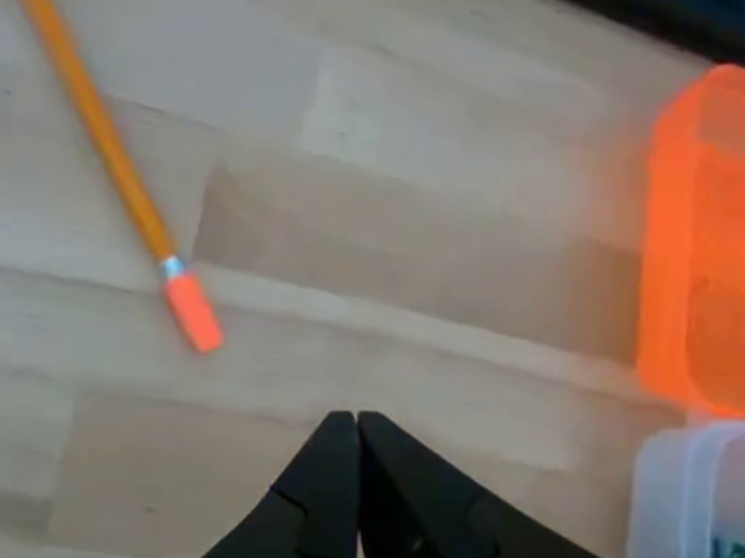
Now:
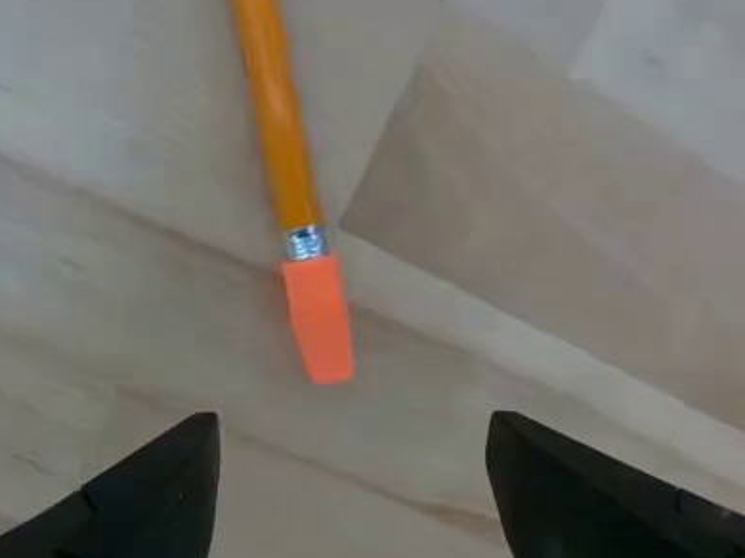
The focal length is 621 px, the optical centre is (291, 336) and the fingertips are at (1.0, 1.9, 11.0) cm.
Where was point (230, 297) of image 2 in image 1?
[136, 315]
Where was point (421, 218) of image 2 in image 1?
[243, 248]
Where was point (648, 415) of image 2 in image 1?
[418, 331]
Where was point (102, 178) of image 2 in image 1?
[45, 262]
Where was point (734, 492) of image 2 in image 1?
[491, 367]
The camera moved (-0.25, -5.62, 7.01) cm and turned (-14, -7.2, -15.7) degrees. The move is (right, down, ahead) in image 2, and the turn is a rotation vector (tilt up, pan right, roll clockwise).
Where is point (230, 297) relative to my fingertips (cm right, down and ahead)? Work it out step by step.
Match in image 1: (136, 315)
Lens distortion: small
Without the rotation = (136, 315) rotated by (14, 7.2, 15.7) degrees = (244, 130)
Parallax in y = 130 − 297 = -167 px
Pixels from centre = 130 − 336 = -206 px
Depth = (focal length × move down − pixels from centre × move ahead) ÷ parallax = (621 × (-5.62) − (-206) × 7.01) ÷ (-167) = (-3490.02 − (-1444.06)) ÷ (-167) = -2045.96 ÷ (-167) = 12.3 cm
Right of the camera = (x − centre x) × depth ÷ focal length = (230 − 291) × 12.3 ÷ 621 = -1.2 cm
Down from the camera = (y − centre y) × depth ÷ focal length = (297 − 336) × 12.3 ÷ 621 = -0.8 cm
Offset = (right, down, depth) − fingertips = (-1.2, -0.8, 12.3) − (1.0, 1.9, 11.0) = (-2.2, -2.7, 1.3) cm
Is that point where the fingertips would close? no
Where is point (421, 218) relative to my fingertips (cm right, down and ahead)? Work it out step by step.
Match in image 1: (243, 248)
Lens distortion: small
Without the rotation = (243, 248) rotated by (14, 7.2, 15.7) degrees = (369, 86)
Parallax in y = 86 − 218 = -132 px
Pixels from centre = 86 − 336 = -250 px
Depth = (focal length × move down − pixels from centre × move ahead) ÷ parallax = (621 × (-5.62) − (-250) × 7.01) ÷ (-132) = (-3490.02 − (-1752.5)) ÷ (-132) = -1737.52 ÷ (-132) = 13.2 cm
Right of the camera = (x − centre x) × depth ÷ focal length = (421 − 291) × 13.2 ÷ 621 = 2.8 cm
Down from the camera = (y − centre y) × depth ÷ focal length = (218 − 336) × 13.2 ÷ 621 = -2.5 cm
Offset = (right, down, depth) − fingertips = (2.8, -2.5, 13.2) − (1.0, 1.9, 11.0) = (1.8, -4.4, 2.2) cm
Is that point where the fingertips would close? no
